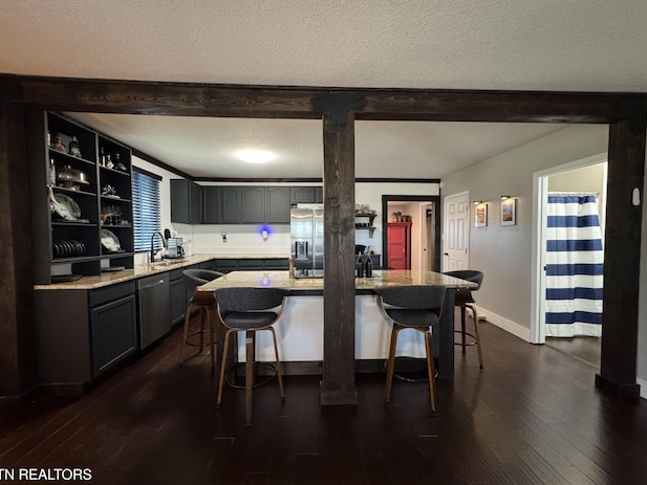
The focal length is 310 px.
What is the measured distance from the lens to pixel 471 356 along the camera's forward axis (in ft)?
10.8

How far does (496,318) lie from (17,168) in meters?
5.47

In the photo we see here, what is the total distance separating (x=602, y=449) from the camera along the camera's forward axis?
1860 millimetres

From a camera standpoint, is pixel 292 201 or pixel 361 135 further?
pixel 292 201

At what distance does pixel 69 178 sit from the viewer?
2710mm

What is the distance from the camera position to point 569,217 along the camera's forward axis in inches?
151

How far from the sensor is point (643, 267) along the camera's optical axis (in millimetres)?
2440

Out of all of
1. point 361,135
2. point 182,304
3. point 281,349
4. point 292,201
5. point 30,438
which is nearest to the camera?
point 30,438

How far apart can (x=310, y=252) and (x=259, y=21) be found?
8.29ft

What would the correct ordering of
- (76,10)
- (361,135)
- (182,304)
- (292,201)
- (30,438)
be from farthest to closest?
(292,201) > (182,304) > (361,135) > (30,438) > (76,10)

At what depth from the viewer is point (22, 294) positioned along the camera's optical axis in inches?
90.5

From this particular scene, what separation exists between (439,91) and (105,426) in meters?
3.40

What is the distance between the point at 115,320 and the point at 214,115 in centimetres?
205

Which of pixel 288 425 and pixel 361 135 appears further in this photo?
pixel 361 135

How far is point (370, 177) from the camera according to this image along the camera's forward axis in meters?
6.17

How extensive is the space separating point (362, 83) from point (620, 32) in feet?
4.75

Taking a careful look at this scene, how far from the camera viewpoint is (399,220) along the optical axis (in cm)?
824

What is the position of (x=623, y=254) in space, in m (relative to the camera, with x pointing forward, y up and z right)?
(2.46, -0.09, 2.40)

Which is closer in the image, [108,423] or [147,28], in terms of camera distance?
[147,28]

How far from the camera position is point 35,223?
2412 mm

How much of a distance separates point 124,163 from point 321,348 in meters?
3.10

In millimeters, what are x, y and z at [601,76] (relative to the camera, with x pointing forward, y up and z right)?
(2173, 1160, 1948)

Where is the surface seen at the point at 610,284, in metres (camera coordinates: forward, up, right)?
(2.53, -0.35, 2.37)
